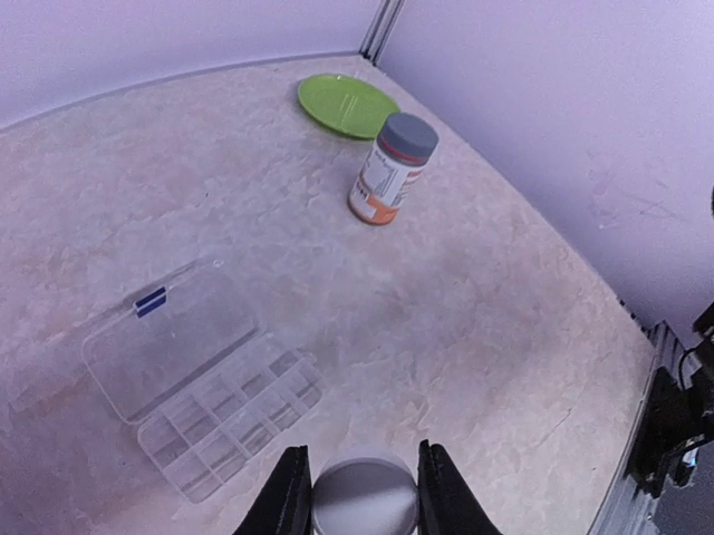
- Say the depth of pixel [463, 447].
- 294 millimeters or so.
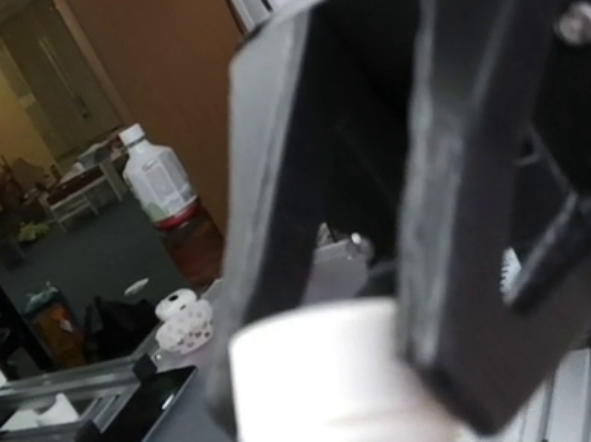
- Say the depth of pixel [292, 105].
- 127 millimeters or so.
